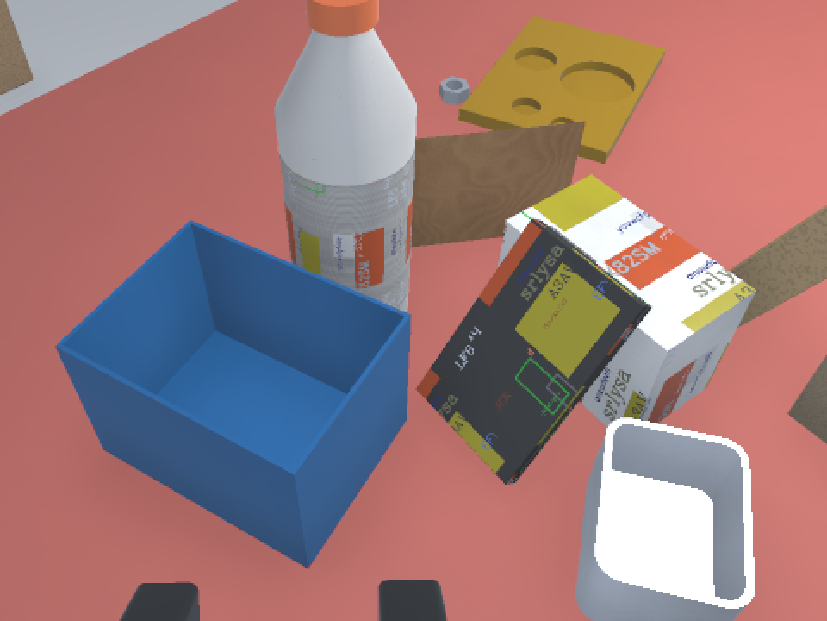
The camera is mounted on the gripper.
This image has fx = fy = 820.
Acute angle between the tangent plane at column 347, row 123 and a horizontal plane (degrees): 63 degrees
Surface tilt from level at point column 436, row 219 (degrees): 90 degrees
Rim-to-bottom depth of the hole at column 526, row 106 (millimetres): 6mm
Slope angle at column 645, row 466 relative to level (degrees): 90 degrees
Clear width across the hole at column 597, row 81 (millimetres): 54mm
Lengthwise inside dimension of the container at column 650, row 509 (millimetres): 71mm
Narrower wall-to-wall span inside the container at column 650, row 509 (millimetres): 54mm
